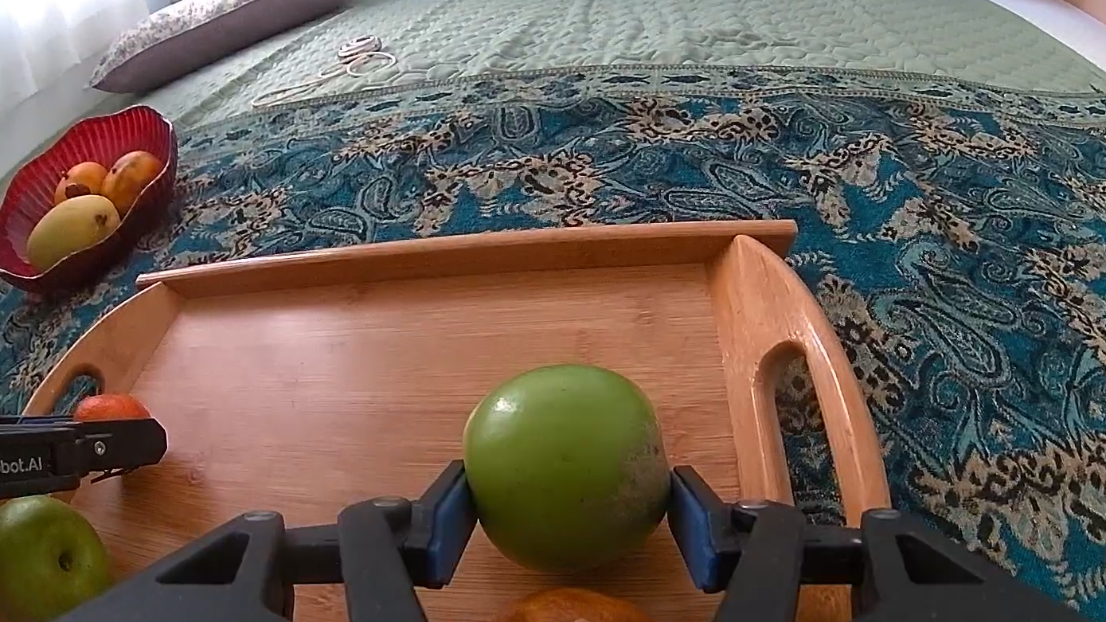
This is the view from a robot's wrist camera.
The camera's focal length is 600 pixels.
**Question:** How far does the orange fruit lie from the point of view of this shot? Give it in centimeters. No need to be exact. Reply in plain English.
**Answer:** The orange fruit has a depth from the camera of 12 centimeters.

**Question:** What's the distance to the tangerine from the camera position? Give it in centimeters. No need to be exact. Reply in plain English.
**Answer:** The tangerine sits 18 centimeters from the camera.

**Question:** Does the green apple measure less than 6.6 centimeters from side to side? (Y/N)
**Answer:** Y.

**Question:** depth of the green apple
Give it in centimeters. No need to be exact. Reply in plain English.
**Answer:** The green apple appears at a camera distance of 12 centimeters.

